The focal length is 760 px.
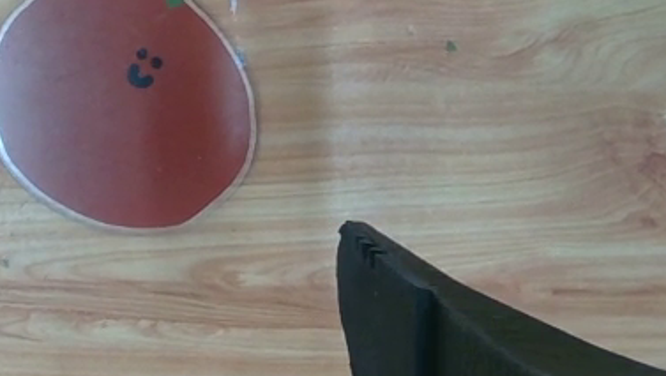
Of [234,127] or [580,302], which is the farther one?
[580,302]

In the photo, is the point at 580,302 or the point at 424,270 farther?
the point at 580,302

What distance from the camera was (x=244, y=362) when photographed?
0.259m

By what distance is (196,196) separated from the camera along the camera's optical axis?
0.243 meters

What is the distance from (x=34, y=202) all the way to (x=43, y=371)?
0.198ft

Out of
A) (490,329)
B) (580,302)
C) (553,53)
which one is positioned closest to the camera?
(490,329)

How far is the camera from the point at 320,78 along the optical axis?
24.0 cm

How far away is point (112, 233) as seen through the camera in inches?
9.52

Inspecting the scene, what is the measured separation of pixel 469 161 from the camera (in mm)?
254

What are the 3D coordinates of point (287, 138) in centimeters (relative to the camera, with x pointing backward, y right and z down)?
(-24.3, -1.5, -1.6)

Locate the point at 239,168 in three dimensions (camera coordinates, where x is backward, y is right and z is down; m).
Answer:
(-0.243, -0.030, -0.006)

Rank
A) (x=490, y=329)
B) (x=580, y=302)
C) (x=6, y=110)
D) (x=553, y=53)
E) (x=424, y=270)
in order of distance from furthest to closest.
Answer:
1. (x=580, y=302)
2. (x=553, y=53)
3. (x=6, y=110)
4. (x=424, y=270)
5. (x=490, y=329)

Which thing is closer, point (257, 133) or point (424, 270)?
point (424, 270)

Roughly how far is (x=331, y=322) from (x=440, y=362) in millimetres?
162

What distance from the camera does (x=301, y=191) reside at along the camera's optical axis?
248 mm

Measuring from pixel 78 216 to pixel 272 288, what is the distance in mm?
68

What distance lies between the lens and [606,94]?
25.5 centimetres

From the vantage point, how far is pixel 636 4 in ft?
0.819

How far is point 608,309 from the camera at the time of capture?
27.3cm

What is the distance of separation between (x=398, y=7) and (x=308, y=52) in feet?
0.099

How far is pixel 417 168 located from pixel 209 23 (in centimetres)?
8.0

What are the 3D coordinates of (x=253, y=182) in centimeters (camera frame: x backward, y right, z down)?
(-24.5, -2.6, -0.2)

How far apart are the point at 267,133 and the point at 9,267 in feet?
0.318
